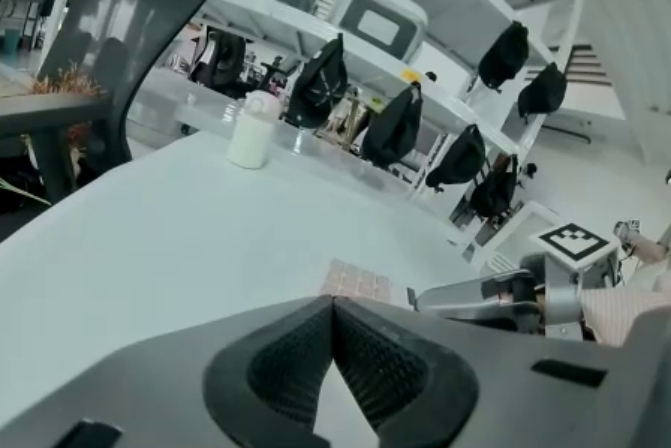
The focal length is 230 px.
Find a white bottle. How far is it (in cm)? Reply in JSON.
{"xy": [250, 132], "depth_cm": 37.2}
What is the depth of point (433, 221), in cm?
85.5
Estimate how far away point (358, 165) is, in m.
1.049
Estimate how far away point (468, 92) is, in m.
1.196
